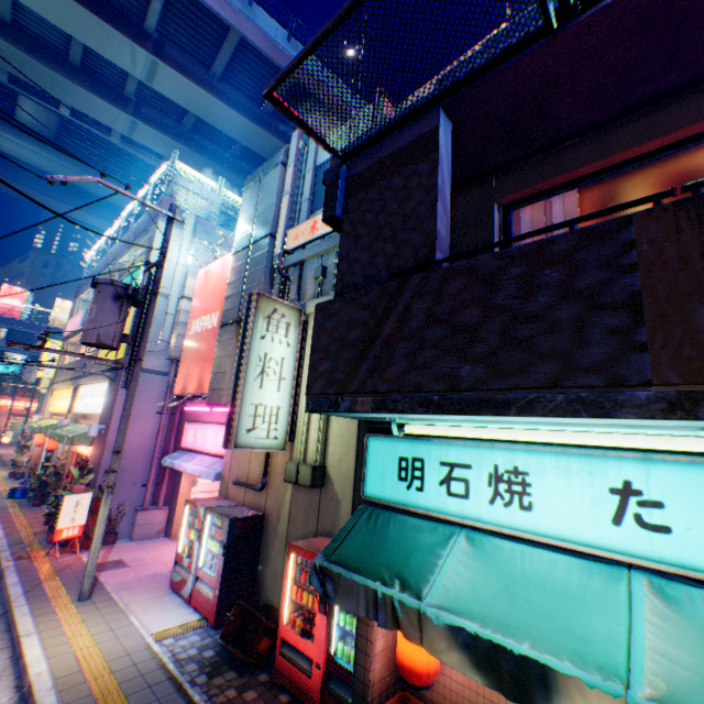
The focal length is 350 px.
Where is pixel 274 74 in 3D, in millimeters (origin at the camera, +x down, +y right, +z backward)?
(-16743, -4675, -21219)

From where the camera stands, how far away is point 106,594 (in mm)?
8086

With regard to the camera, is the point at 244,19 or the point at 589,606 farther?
the point at 244,19

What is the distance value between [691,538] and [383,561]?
240cm

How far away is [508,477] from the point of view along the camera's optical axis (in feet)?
10.4

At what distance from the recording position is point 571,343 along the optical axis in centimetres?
218

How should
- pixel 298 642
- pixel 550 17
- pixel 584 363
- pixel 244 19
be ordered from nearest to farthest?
pixel 584 363, pixel 550 17, pixel 298 642, pixel 244 19

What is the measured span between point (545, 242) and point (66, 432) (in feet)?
58.0

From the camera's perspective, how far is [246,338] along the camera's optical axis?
7.50 meters

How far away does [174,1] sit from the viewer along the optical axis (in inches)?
707

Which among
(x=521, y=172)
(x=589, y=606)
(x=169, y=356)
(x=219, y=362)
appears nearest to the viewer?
(x=589, y=606)

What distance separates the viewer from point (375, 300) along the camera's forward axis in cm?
340

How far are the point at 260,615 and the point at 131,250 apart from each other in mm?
15850

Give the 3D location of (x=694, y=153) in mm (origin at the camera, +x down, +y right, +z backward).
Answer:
(-1937, 3342, -3434)

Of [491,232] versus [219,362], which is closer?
[491,232]

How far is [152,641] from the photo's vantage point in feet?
21.4

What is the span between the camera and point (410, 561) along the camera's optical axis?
11.0ft

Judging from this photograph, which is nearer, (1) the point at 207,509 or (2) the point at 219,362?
(1) the point at 207,509

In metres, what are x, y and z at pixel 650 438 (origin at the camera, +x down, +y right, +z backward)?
(0.54, 1.85, -2.19)

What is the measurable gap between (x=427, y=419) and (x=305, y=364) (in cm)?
572

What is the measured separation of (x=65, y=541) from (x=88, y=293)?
16590 mm

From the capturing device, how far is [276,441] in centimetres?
771

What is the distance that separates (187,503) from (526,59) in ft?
34.4
